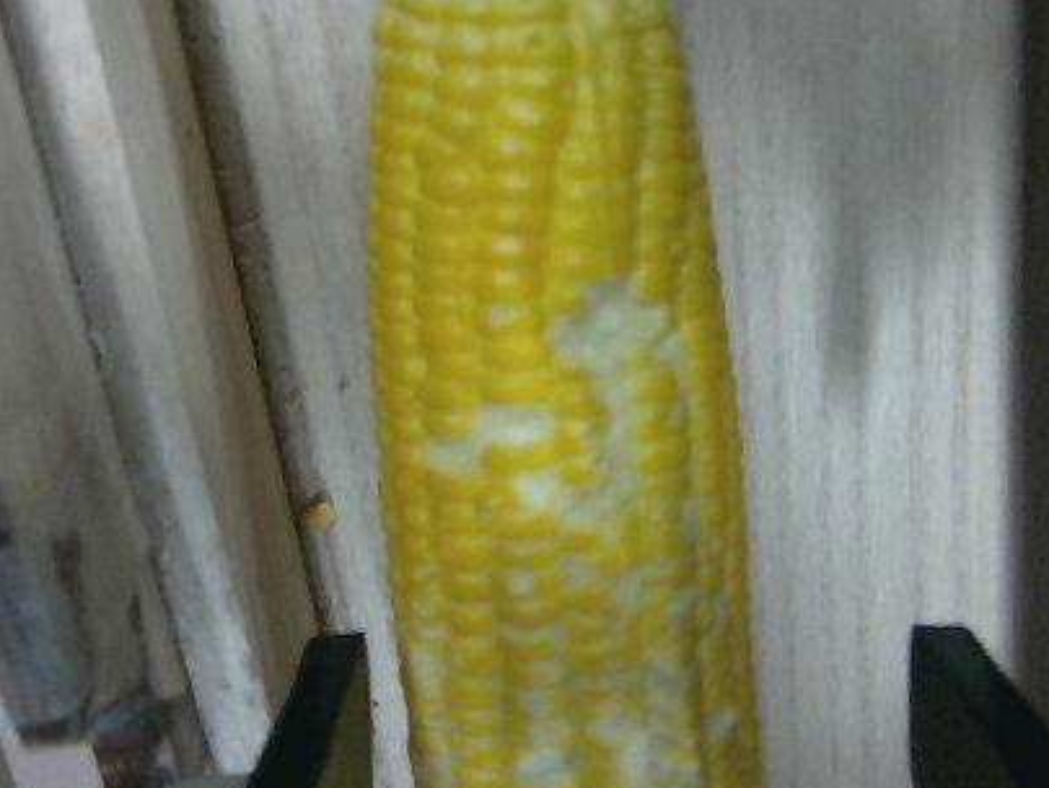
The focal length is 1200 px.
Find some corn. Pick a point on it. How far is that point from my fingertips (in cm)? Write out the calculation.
Where the fingertips would meet: pixel (633, 682), depth ≈ 16.0 cm
Corn: pixel (560, 434), depth ≈ 11.3 cm
Forward = object depth − fingertip depth = 11.3 − 16.0 = -4.7 cm
Right of the fingertips ≈ -1.1 cm
Down from the fingertips ≈ -4.0 cm
Straight-line distance = √(forward² + right² + down²) = √((-4.7)² + (-1.1)² + (-4.0)²) = 6.3 cm
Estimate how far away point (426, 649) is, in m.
0.126
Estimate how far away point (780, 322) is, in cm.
20.5
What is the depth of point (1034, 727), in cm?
12.4
